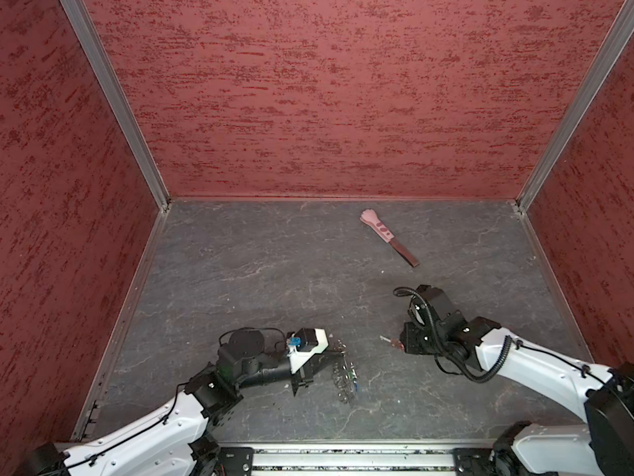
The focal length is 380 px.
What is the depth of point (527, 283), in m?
1.046
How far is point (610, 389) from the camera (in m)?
0.468
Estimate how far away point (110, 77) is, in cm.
93.2
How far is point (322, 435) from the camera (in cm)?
79.9
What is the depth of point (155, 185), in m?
1.203
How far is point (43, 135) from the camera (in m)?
0.746
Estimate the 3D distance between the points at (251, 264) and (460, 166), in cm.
70.3
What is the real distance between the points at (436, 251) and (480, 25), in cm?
58.4
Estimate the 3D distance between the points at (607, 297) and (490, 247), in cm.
30.9
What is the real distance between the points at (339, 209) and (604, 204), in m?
0.704
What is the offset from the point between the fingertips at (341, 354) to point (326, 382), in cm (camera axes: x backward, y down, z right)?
-14.4, 10.9, -2.8
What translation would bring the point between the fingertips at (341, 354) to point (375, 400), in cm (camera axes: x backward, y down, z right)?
-11.8, 13.9, 8.0
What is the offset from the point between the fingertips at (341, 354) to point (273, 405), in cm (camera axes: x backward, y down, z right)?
-11.2, 14.7, -14.4
